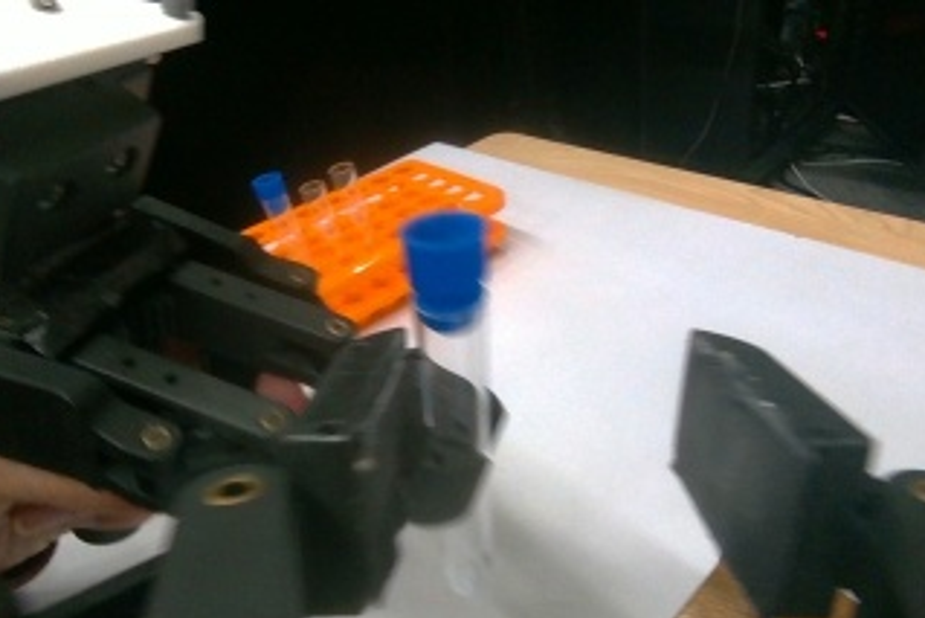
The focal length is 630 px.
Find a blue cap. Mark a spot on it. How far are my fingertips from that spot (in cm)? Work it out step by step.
Where the fingertips would meet: pixel (532, 395), depth ≈ 11.2 cm
Blue cap: pixel (445, 236), depth ≈ 11.1 cm
Forward = object depth − fingertip depth = 11.1 − 11.2 = -0.1 cm
Right of the fingertips ≈ -1.5 cm
Down from the fingertips ≈ -2.8 cm
Distance = √(forward² + right² + down²) = √((-0.1)² + (-1.5)² + (-2.8)²) = 3.2 cm
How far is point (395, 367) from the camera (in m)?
0.092
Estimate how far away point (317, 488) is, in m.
0.074
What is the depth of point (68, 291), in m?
0.141
